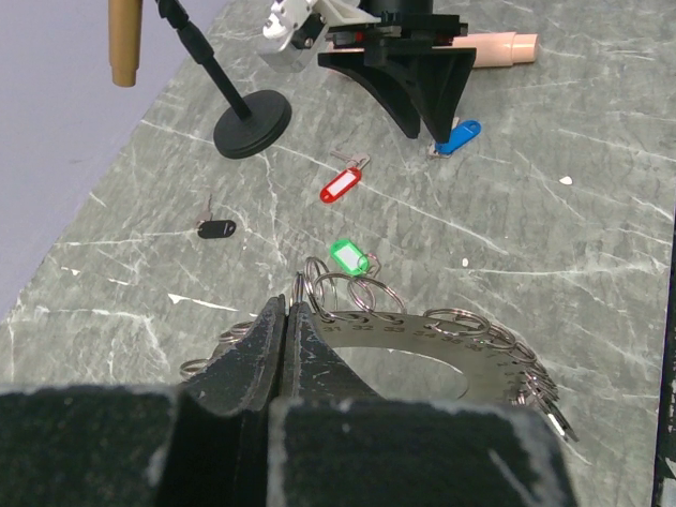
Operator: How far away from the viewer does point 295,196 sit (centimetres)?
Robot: Depth: 50.0 centimetres.
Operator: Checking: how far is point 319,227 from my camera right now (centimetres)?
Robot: That's 46.2 centimetres.
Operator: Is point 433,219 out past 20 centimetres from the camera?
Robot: yes
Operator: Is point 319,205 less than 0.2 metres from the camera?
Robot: no
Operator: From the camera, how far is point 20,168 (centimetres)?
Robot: Maybe 59.7 centimetres.
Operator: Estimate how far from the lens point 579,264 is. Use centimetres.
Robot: Roughly 34.6 centimetres.
